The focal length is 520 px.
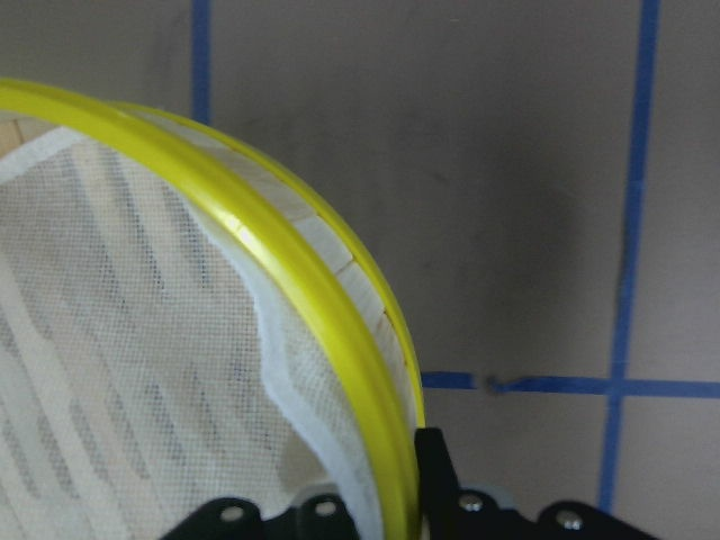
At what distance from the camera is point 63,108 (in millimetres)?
125

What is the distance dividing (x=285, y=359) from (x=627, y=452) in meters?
0.252

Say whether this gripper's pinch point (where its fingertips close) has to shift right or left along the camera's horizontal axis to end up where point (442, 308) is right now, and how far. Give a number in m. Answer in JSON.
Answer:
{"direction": "right", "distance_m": 0.032}

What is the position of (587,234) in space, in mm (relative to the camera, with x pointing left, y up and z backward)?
(-124, 18, -292)

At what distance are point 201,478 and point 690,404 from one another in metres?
0.277

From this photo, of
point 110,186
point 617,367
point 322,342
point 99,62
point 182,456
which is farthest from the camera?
point 617,367

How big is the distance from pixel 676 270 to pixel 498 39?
6.44 inches

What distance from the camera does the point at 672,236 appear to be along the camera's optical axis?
0.960 feet

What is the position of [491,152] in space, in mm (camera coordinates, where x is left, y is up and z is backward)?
(-68, 63, -285)

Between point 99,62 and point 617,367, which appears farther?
point 617,367

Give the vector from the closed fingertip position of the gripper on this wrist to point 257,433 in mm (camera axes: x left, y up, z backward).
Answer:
(48, 4, -16)

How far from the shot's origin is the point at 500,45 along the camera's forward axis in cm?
27.8

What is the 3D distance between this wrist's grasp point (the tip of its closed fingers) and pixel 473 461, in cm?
16.7

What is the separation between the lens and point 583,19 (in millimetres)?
277

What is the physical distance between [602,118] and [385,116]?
0.119m

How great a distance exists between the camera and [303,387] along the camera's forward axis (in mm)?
140

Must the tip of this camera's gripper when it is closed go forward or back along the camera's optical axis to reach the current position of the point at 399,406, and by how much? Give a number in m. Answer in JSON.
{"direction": "back", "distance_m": 0.034}

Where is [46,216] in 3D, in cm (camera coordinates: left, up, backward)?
(10.3, 1.6, -16.7)

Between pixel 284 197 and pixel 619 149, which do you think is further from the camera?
pixel 619 149

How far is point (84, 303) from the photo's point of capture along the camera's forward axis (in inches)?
6.76

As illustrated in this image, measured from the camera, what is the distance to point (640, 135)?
0.285m

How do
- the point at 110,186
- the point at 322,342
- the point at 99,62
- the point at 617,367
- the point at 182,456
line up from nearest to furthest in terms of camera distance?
1. the point at 322,342
2. the point at 110,186
3. the point at 182,456
4. the point at 99,62
5. the point at 617,367

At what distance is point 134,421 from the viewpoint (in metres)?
0.184

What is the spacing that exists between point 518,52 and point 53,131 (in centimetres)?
22.6

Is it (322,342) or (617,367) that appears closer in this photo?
(322,342)

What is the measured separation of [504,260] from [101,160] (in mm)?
209

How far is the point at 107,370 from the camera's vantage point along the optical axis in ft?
0.585
